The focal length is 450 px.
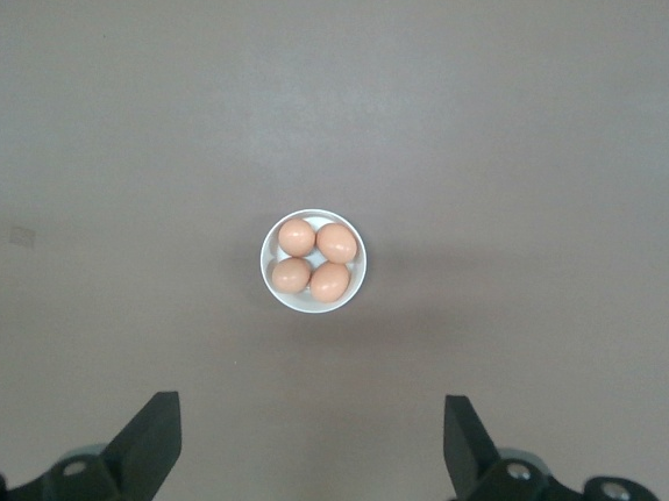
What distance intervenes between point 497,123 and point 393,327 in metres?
0.276

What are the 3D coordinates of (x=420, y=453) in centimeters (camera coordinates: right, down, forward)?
(11.3, 26.8, 59.1)

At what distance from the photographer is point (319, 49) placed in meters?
0.514

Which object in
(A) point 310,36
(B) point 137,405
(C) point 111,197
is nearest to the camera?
(A) point 310,36

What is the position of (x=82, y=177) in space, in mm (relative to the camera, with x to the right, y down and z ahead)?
(-305, -89, 546)

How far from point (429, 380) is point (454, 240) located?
0.184 meters

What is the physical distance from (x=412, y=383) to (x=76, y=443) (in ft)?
1.472

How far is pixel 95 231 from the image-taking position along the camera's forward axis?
557 millimetres

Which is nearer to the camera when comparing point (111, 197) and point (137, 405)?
point (111, 197)

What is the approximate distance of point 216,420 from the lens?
1.945 ft

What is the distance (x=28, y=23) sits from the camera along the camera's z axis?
0.518 meters

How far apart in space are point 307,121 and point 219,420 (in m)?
0.397

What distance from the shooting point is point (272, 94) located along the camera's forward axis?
524 mm

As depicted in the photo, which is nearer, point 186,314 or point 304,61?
point 304,61

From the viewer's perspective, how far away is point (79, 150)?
541 mm

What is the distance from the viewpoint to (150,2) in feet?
1.676

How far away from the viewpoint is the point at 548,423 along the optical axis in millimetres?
578

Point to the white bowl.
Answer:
[268,266]
